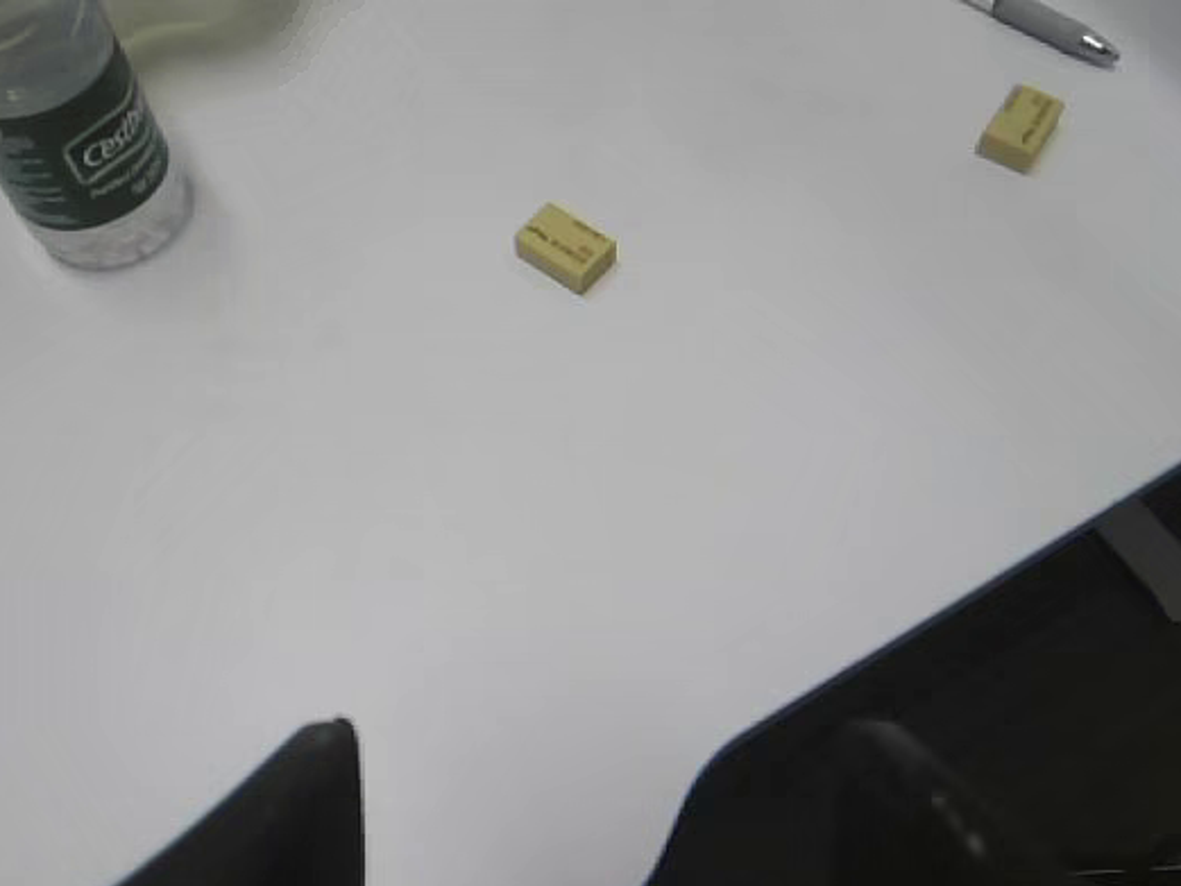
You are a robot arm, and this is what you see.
Hauling the bottle at column 32, row 78 over to the small yellow eraser block at column 556, row 243, which side of the bottle at column 32, row 78 is the leading side, left or right? Answer: right
If you sort the small yellow eraser block at column 556, row 243 and the bottle at column 32, row 78 by x ascending, which is at index 0, the bottle at column 32, row 78 or the small yellow eraser block at column 556, row 243? Answer: the bottle
